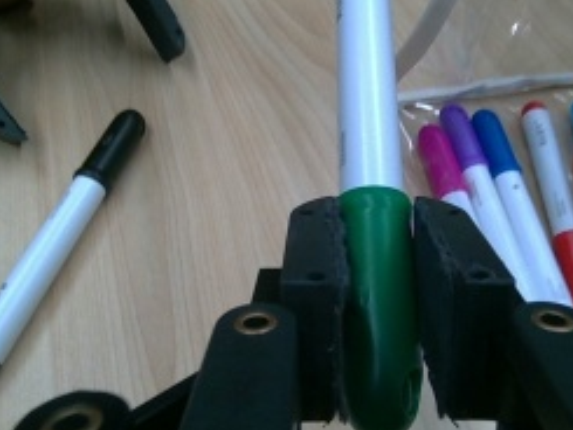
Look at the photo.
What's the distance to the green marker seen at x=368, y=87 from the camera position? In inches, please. The depth is 4.9 inches.
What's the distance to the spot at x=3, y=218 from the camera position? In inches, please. The depth is 9.2 inches.
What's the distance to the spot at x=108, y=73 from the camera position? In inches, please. The depth is 11.4 inches.
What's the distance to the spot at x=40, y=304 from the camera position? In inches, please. The depth is 8.4 inches.
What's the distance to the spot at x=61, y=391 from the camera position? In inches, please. The depth is 7.7 inches.
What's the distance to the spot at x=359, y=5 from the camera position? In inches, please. The depth is 5.7 inches.
